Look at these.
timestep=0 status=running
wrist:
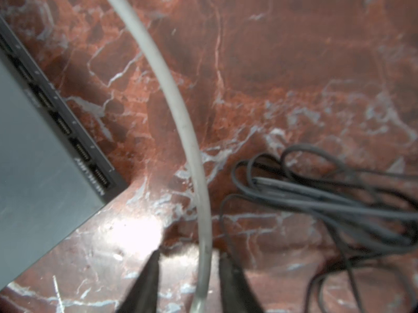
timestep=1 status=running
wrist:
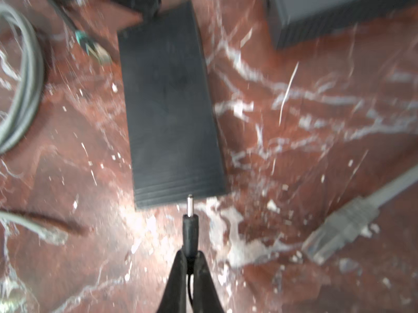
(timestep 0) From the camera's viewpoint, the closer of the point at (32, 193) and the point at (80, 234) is the point at (32, 193).
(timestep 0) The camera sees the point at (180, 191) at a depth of 9.2 cm.
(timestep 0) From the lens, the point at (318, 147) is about 8.5 cm away.
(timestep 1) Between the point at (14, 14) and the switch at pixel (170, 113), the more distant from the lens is the point at (14, 14).
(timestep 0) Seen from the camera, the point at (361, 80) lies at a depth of 7.9 cm.
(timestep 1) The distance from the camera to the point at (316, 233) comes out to 11.9 cm.
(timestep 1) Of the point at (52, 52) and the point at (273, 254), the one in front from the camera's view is the point at (273, 254).
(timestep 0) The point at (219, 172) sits 8.9 cm from the camera.
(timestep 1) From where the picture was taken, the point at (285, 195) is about 13.0 cm away.
